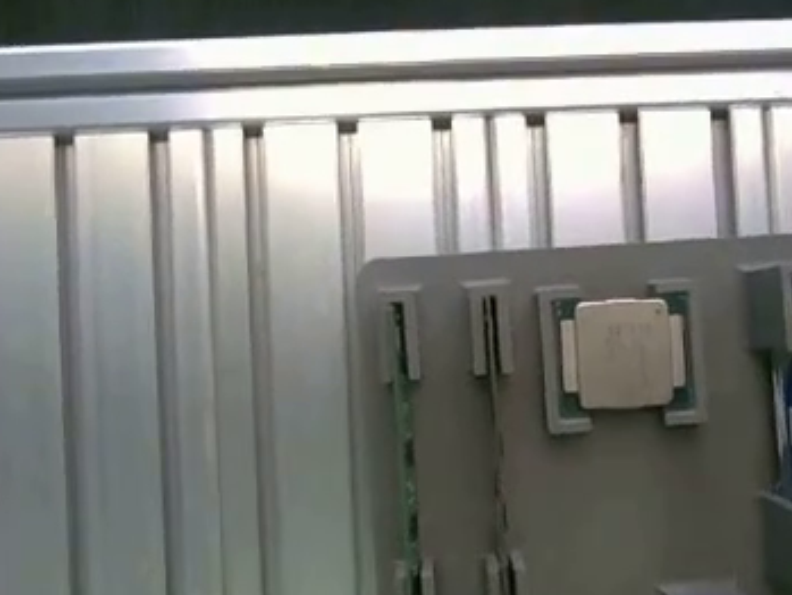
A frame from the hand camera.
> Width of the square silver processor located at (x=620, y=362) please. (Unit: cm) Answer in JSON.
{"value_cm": 5}
